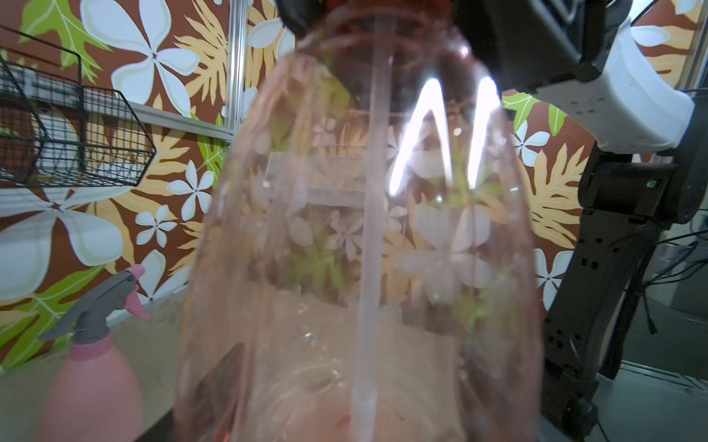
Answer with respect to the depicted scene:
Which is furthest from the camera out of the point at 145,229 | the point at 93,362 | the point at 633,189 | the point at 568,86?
the point at 145,229

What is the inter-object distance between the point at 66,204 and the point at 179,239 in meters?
0.238

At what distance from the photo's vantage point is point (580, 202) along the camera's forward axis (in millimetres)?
342

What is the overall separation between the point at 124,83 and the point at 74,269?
32.9 centimetres

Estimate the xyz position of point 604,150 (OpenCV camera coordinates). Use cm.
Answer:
(31.8, -8.1, 31.1)

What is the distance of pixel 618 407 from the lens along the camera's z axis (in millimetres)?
474

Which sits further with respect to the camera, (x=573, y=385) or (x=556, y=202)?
(x=556, y=202)

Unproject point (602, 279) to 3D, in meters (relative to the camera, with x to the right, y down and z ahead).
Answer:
(0.308, 0.070, 0.304)

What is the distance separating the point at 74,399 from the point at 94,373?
0.022 m

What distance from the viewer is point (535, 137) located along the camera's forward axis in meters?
0.559

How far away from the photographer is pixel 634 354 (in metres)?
0.631

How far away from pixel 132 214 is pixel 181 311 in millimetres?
217

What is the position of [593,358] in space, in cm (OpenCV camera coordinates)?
(30.4, 16.5, 31.1)

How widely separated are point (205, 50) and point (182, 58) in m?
0.076

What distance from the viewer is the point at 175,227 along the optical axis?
0.625 meters

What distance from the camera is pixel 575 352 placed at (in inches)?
12.36

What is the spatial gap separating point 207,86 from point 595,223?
823mm

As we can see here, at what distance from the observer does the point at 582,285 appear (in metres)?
0.319

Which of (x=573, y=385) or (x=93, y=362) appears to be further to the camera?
(x=573, y=385)

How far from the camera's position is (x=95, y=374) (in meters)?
0.241

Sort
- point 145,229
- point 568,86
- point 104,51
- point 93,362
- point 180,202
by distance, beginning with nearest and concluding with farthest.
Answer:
point 568,86
point 93,362
point 104,51
point 145,229
point 180,202

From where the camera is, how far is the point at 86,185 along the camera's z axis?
0.342 m

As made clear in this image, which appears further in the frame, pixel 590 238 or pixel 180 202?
pixel 180 202
